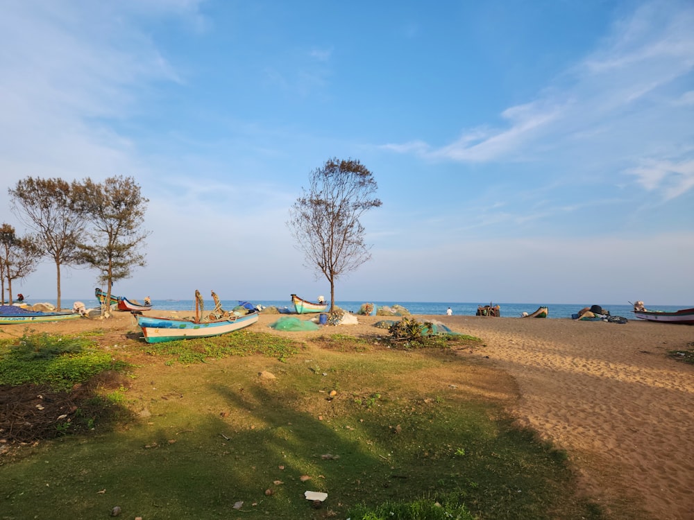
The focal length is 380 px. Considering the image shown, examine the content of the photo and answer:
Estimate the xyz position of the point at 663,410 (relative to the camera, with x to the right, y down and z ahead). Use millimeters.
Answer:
(7040, 3362, 8453)

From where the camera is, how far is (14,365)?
9.73m

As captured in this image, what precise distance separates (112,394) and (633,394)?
12.6 metres

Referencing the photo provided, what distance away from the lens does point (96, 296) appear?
125 ft

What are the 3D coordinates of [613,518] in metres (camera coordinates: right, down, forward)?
(3.19, 3.09, 4.54)

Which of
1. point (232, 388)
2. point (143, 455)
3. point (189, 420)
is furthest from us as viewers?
point (232, 388)

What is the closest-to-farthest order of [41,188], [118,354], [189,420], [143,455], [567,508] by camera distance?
[567,508] < [143,455] < [189,420] < [118,354] < [41,188]

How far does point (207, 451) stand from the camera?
21.2ft

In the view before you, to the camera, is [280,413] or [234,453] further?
[280,413]

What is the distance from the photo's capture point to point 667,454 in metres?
6.33

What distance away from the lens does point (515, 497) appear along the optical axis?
5078 millimetres

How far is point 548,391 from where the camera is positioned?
10.0m

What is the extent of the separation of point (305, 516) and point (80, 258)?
30.9 metres

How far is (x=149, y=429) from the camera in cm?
722

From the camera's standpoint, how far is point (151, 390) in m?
9.30

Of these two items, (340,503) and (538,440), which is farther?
(538,440)

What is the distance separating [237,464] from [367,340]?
12.1 metres

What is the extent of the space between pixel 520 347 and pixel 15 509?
17285 mm

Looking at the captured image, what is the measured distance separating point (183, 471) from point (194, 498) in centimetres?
81

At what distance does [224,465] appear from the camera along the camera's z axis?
235 inches

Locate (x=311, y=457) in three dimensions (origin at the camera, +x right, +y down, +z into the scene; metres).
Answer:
(-0.61, 3.38, 6.49)

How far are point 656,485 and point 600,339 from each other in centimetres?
1674

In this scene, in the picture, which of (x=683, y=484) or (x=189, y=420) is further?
(x=189, y=420)
